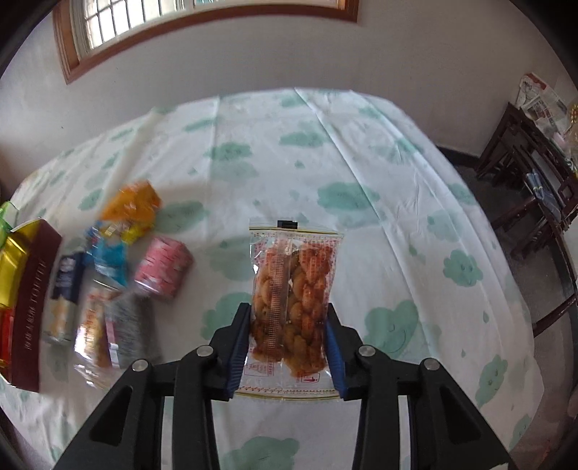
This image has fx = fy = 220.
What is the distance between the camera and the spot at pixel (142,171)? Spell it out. Twenty-seven centimetres.
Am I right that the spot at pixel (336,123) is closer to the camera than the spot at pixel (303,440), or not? No.
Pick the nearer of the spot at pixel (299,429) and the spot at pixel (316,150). The spot at pixel (299,429).
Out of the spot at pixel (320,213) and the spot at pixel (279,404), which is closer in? The spot at pixel (279,404).
